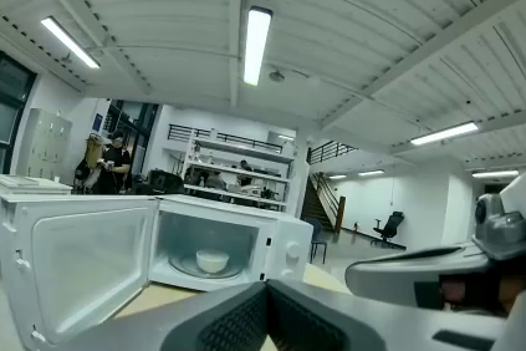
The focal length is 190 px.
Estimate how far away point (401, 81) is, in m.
2.03
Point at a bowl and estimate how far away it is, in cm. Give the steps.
Position in the image: (212, 263)
Edge pixels: (197, 260), (227, 263)
Size in pixels = sqrt((227 - 197)**2 + (263 - 260)**2) = 30 px
True size ~ 8.9 cm
Distance = focal length * true size / size in pixels = 190 * 8.9 / 30 = 56.4 cm
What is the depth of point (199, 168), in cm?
349.7
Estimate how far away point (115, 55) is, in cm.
205.2
